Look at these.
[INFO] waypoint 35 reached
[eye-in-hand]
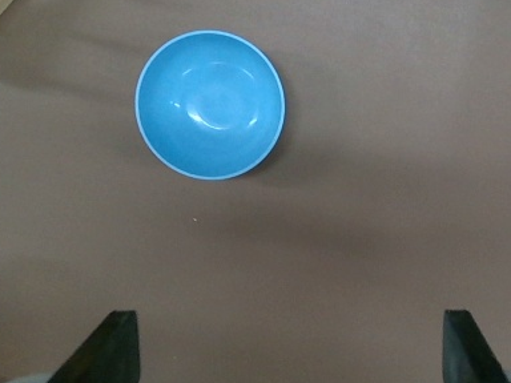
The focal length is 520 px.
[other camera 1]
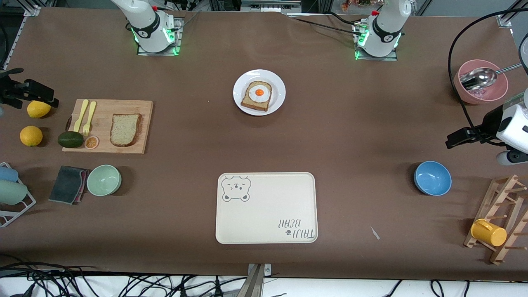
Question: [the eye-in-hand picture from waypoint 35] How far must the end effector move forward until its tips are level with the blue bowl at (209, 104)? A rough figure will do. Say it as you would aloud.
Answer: fourteen inches

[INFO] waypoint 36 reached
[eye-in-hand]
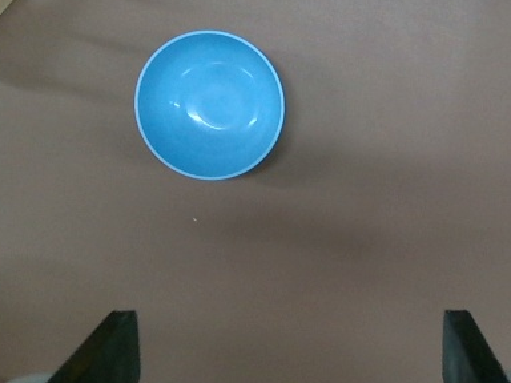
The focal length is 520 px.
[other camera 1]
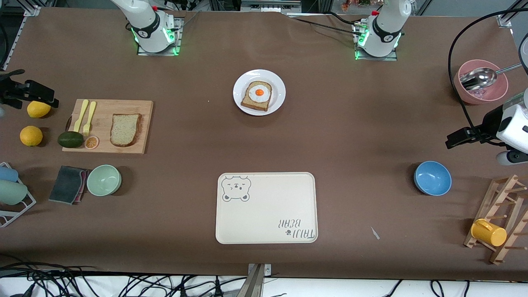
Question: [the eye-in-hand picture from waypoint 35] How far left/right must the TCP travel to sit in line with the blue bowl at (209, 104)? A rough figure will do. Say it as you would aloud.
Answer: four inches left

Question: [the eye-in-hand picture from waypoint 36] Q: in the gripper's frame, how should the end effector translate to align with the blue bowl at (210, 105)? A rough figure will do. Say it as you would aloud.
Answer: four inches left / two inches up

